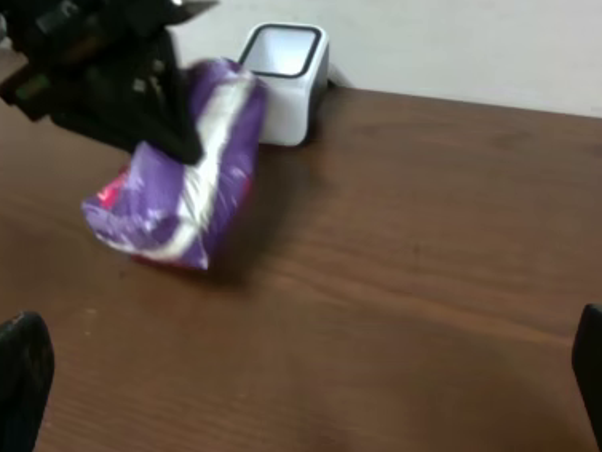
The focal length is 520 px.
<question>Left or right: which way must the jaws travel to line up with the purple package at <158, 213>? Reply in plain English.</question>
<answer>That's left.</answer>
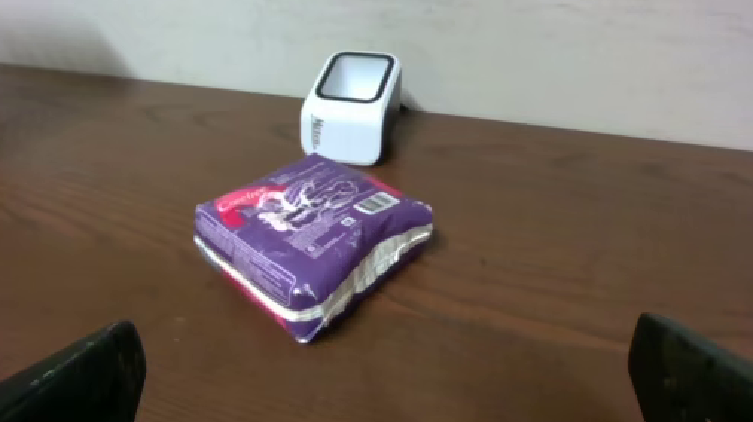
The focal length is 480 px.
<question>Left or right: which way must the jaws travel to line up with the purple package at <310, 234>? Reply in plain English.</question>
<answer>That's left.</answer>
